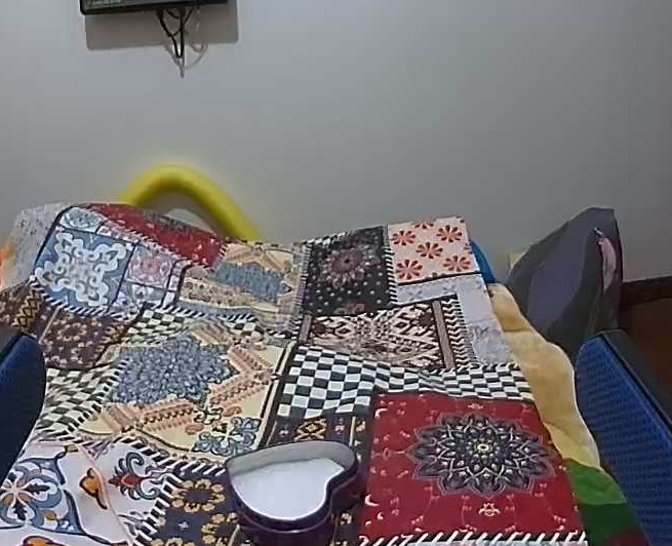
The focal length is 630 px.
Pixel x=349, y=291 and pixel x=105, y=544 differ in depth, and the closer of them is pixel x=105, y=544.
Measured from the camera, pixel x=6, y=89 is 153 centimetres away.
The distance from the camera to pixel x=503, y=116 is 164 centimetres.
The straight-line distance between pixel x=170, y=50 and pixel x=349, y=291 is 94 centimetres.
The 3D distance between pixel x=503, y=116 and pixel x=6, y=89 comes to 138 centimetres.
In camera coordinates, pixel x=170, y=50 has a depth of 153 centimetres.
